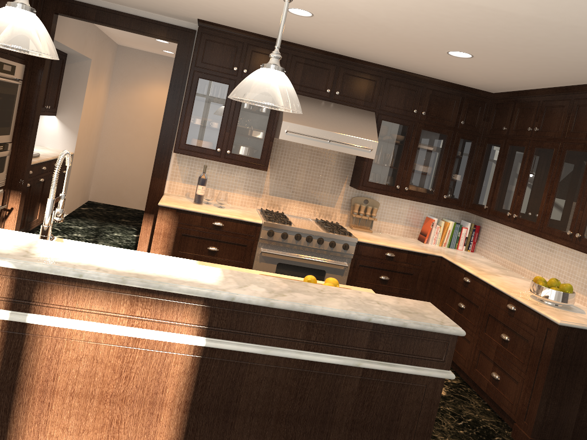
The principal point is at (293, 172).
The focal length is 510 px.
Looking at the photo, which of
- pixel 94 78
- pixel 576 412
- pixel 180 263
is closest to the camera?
pixel 180 263

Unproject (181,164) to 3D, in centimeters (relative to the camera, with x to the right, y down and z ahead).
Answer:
(-112, -8, 505)

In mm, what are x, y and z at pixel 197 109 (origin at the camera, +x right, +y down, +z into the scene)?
(-899, -585, 4739)

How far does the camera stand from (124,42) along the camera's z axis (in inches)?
303

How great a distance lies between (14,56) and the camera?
4.29 m

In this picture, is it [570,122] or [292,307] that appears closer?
[292,307]

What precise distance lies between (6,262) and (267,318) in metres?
0.94

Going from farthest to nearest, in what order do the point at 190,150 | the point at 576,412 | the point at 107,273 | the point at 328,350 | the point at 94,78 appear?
the point at 94,78 > the point at 190,150 > the point at 576,412 > the point at 328,350 > the point at 107,273

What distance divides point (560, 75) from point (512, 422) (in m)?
2.58

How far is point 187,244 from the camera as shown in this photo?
4.55 metres

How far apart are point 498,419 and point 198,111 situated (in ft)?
11.6

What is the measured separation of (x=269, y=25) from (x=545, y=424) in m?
3.59

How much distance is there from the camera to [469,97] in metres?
5.17

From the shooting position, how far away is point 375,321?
1.97 m

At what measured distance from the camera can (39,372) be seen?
1804 mm

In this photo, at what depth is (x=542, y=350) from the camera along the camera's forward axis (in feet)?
11.2

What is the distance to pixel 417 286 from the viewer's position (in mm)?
4953

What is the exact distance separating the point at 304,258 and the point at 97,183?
196 inches

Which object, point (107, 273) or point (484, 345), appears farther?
point (484, 345)

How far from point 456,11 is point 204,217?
2.74m

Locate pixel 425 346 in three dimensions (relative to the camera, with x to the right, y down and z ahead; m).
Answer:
(0.53, 0.71, 2.05)

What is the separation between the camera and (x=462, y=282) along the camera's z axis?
4.52 meters

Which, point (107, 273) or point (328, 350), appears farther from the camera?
point (328, 350)
